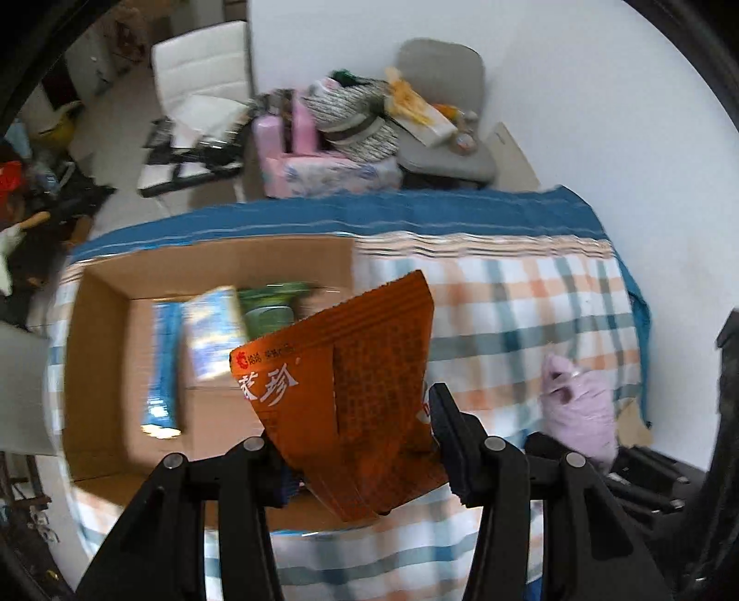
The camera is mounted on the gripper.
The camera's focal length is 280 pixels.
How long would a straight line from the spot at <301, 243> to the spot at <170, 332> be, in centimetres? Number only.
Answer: 19.8
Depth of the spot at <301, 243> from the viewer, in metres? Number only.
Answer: 0.264
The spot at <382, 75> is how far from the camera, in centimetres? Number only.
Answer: 85.5
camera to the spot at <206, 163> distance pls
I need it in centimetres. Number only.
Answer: 73.2
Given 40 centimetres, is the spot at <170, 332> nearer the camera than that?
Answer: yep
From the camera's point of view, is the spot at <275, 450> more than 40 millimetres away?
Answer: yep
